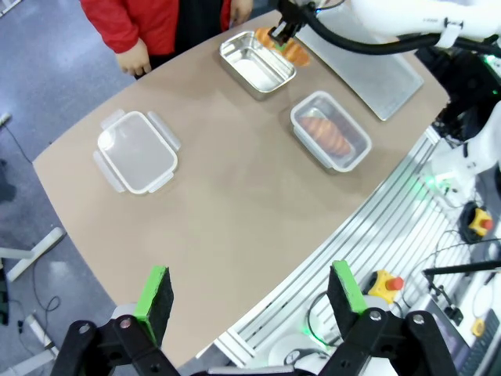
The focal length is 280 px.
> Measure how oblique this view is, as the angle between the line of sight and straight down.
around 17°
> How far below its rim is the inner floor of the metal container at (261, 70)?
around 5.1cm
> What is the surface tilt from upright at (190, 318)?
around 90°
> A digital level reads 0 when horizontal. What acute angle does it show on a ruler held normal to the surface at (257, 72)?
around 90°
